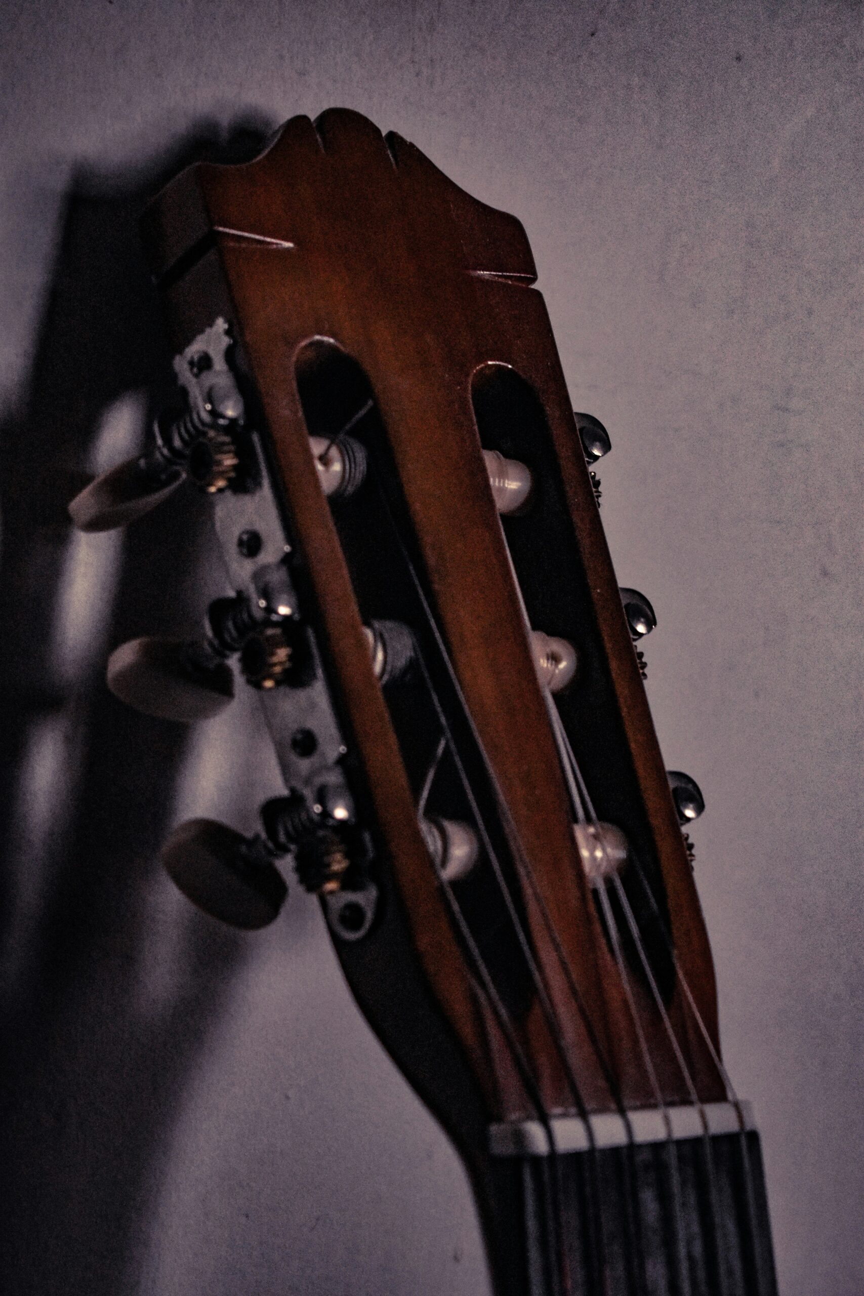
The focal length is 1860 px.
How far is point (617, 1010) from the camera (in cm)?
32.6
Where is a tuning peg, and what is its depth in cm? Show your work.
Pixel: (206, 657)
Opposite edges: (121, 700), (292, 611)
Apparent span = √((292 - 121)² + (700 - 611)²) = 193 px
True span ≈ 3.3 cm
Distance from the camera = focal length × true span / apparent span = 1860 × 3.3 / 193 = 31.8 cm
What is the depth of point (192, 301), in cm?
33.1
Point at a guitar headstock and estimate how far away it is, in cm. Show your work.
Pixel: (422, 639)
Opposite edges: (275, 142), (586, 1144)
Apparent span = √((586 - 275)² + (1144 - 142)²) = 1049 px
True span ≈ 18.6 cm
Distance from the camera = focal length × true span / apparent span = 1860 × 18.6 / 1049 = 33.0 cm
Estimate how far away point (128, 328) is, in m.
0.374
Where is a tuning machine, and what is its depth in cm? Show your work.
Pixel: (175, 442)
Opposite edges: (103, 530), (230, 336)
Apparent span = √((230 - 103)² + (530 - 336)²) = 232 px
True span ≈ 4.0 cm
Distance from the camera = focal length × true span / apparent span = 1860 × 4.0 / 232 = 32.1 cm
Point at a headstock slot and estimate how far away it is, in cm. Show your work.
Pixel: (432, 677)
Opposite edges: (318, 340), (525, 1102)
Apparent span = √((525 - 318)² + (1102 - 340)²) = 790 px
True span ≈ 14.3 cm
Distance from the camera = focal length × true span / apparent span = 1860 × 14.3 / 790 = 33.7 cm
